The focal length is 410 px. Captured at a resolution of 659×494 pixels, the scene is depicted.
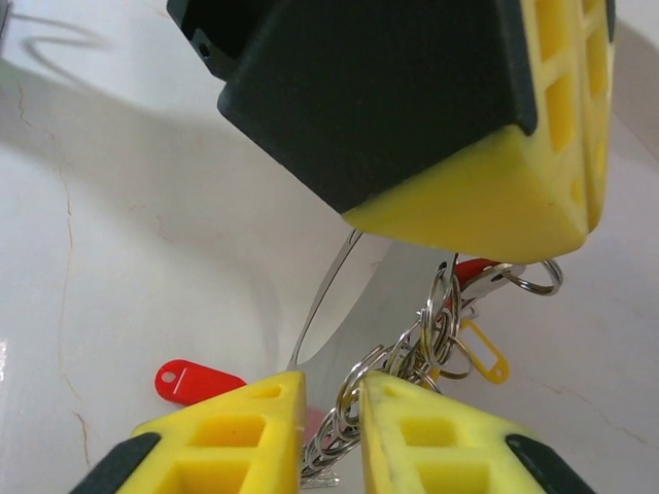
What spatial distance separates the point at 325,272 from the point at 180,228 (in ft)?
0.322

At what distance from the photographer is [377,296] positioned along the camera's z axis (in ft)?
0.884

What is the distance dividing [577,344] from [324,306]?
0.648 feet

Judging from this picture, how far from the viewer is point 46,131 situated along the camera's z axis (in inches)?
10.64

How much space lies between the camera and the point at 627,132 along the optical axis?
54.3 centimetres

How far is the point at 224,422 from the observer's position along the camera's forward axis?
0.072m

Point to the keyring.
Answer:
(407,355)

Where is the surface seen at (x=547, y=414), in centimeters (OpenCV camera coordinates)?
(14.3, 10.9, 26.0)

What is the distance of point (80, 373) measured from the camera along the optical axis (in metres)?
0.197

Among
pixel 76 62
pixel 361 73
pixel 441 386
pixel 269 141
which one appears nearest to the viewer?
pixel 361 73

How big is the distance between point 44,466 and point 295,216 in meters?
0.193

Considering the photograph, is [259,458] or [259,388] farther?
[259,388]

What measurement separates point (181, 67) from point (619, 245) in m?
0.439

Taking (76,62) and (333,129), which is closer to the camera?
(333,129)

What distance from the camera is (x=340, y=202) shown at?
0.239ft

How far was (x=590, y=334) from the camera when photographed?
311 mm

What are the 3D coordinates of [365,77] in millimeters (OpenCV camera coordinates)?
(5, -22, 53)

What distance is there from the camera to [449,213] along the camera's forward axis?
62mm
